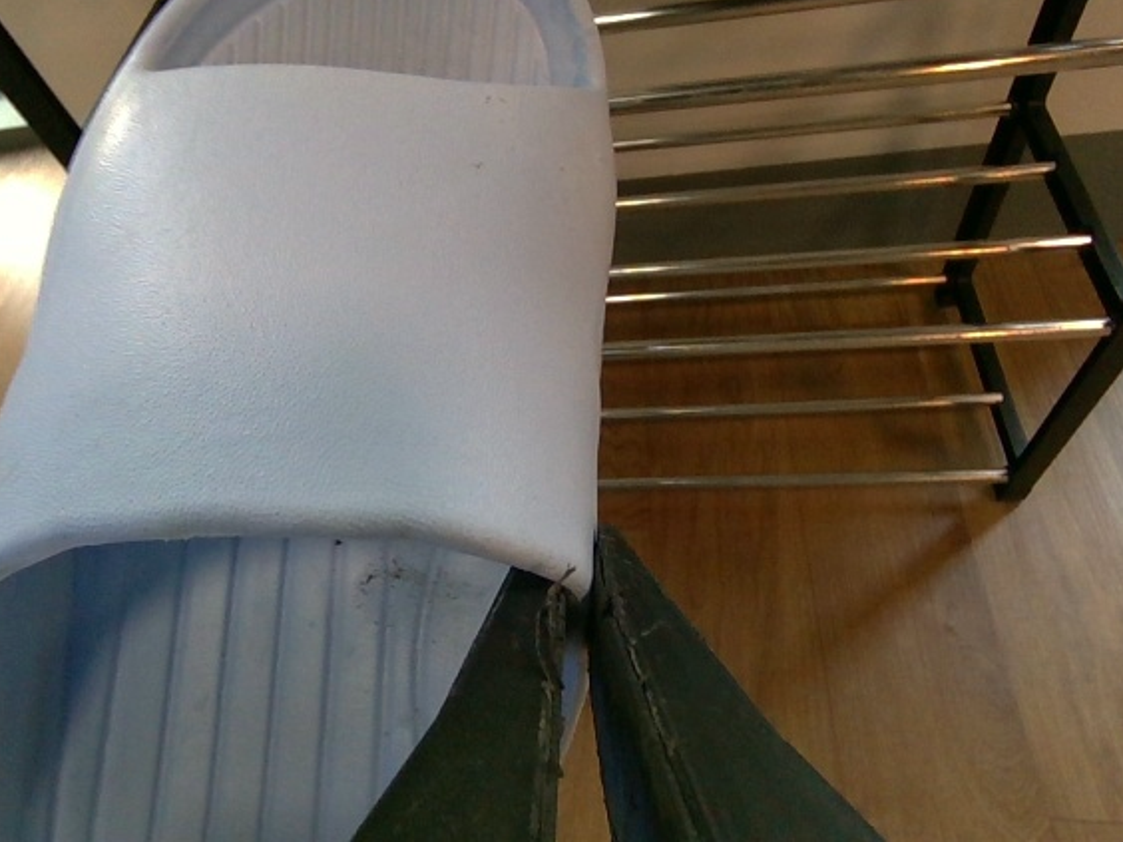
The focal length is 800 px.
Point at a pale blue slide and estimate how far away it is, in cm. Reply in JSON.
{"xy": [333, 285], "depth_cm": 9.2}
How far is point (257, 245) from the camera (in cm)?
9.4
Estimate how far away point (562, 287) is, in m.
0.105
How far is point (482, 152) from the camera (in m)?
0.106
